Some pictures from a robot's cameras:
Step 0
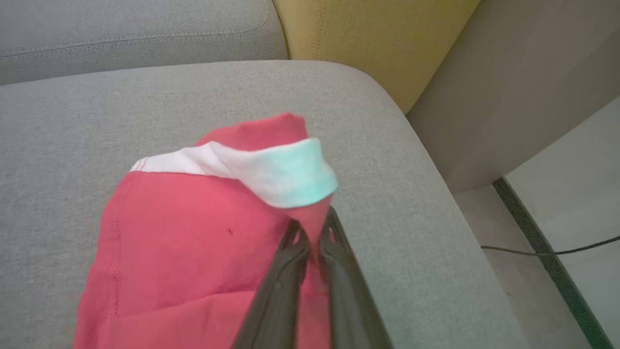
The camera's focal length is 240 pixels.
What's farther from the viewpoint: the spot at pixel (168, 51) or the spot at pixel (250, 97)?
The spot at pixel (168, 51) is more distant.

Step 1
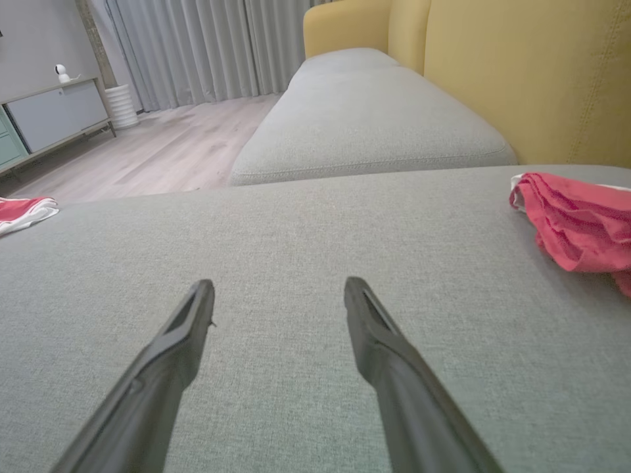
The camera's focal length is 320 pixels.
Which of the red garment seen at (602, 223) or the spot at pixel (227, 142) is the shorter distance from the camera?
The red garment seen at (602, 223), I think.

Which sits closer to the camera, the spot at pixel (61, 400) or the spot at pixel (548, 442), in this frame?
The spot at pixel (548, 442) is closer.

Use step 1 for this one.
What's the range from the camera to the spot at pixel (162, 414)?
6.2 cm, roughly.

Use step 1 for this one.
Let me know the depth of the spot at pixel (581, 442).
About 16.2 cm from the camera.

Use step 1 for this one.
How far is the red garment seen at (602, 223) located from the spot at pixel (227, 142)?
I'd say 215.2 cm.

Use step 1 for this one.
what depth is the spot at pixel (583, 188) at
27.2 cm from the camera.

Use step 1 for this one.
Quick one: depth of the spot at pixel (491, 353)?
Around 20.2 cm.

